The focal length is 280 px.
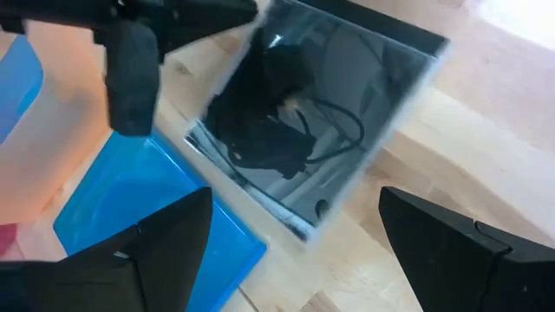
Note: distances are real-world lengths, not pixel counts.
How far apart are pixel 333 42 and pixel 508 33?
9.5 centimetres

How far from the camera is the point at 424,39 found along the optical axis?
16.6 centimetres

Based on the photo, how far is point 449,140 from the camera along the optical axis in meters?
0.15

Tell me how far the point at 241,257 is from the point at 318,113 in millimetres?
108

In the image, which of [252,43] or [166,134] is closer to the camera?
[252,43]

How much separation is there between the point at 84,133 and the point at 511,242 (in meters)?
0.30

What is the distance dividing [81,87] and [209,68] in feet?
0.36

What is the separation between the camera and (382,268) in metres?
0.16

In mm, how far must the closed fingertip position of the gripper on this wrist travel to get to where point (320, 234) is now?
72

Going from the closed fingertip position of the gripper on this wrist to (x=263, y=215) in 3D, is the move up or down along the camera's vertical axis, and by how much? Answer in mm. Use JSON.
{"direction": "down", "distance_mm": 22}

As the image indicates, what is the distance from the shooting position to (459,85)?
15.5 centimetres

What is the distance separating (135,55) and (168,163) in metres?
0.12

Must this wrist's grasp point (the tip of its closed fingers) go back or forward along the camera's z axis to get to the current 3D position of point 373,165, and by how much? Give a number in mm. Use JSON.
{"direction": "forward", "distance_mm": 57}

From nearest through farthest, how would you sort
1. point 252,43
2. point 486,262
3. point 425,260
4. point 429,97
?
point 486,262 < point 425,260 < point 429,97 < point 252,43

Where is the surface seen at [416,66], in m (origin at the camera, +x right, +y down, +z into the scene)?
(0.083, -0.052, 0.165)

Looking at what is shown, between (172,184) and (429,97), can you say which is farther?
(172,184)

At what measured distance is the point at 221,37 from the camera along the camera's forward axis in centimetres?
23.0

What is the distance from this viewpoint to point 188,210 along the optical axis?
8.3 centimetres

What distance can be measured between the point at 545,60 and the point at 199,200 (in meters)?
0.18

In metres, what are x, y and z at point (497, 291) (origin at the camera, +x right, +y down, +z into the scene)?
(0.046, 0.028, 0.058)

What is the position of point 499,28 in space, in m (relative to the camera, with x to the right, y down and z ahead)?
(0.121, -0.069, 0.151)

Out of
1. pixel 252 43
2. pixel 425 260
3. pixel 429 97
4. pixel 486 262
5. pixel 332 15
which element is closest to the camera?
pixel 486 262

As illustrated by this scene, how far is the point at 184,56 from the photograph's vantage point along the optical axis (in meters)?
0.24

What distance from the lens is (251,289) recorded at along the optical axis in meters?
0.18

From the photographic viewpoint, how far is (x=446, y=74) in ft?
0.52

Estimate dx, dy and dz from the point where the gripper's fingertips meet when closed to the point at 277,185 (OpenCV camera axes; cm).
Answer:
(-1.0, 0.2, 7.9)

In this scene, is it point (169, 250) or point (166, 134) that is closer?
point (169, 250)
